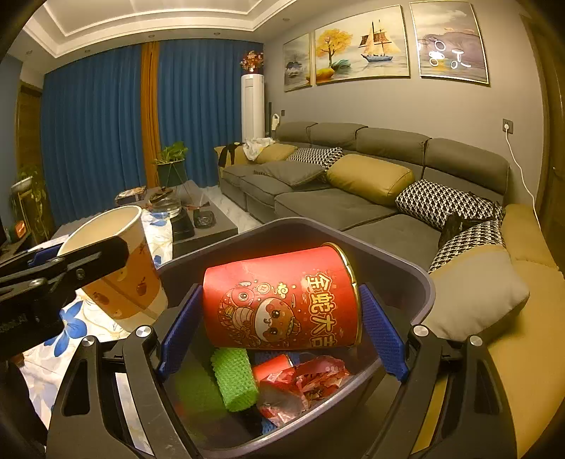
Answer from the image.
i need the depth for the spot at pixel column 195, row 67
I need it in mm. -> 2382mm
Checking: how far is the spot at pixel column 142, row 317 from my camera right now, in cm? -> 12.5cm
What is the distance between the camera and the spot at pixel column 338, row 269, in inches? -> 4.6in
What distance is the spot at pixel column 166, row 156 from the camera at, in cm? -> 120.7cm
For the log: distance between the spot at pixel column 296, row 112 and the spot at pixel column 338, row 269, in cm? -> 297.8cm
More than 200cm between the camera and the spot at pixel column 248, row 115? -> yes
